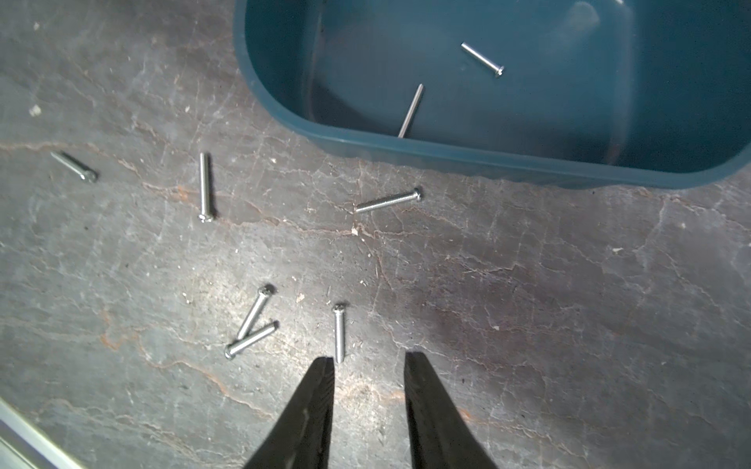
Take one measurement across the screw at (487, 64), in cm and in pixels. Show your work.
Real size ≈ 2.9 cm
Edges: (465, 50), (501, 73)
Apparent size = √((501 - 465)² + (73 - 50)²) = 43 px
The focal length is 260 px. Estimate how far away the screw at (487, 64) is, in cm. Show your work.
Depth = focal length × real size / apparent size = 260 × 2.9 / 43 = 17.5 cm
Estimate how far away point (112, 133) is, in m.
0.18
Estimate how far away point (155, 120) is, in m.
0.18
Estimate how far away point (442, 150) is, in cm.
11.3
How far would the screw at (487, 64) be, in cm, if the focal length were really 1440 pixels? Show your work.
Depth = focal length × real size / apparent size = 1440 × 2.9 / 43 = 97.1 cm
